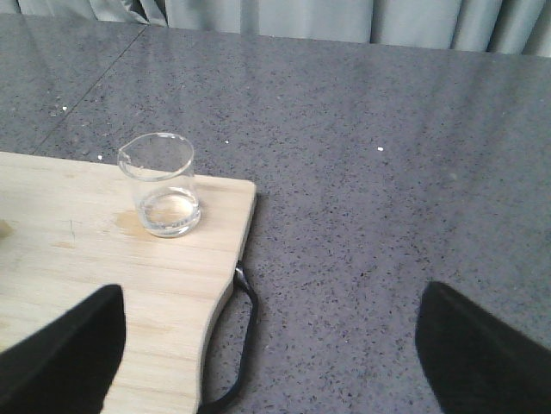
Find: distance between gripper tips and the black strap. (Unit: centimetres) About 17.3cm.
